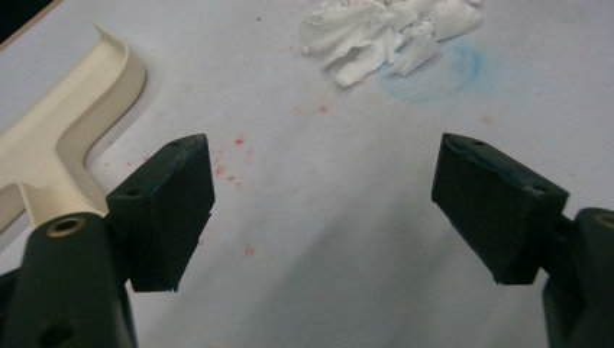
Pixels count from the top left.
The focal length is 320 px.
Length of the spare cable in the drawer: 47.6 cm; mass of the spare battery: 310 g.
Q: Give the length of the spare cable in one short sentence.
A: The spare cable is 47.6 cm long.
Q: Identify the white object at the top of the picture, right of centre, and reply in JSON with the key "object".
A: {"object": "crumpled white paper"}
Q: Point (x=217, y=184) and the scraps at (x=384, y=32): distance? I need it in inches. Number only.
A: 4.4
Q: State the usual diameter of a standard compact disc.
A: 12 cm
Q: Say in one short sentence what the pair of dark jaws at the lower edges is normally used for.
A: They are normally used for gripping and picking up objects.
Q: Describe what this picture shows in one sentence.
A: Two dark gripper jaws reach over a pale surface marked with red specks and a blue smudge, with crumpled white paper at the top and a curved cream-coloured object on the left.
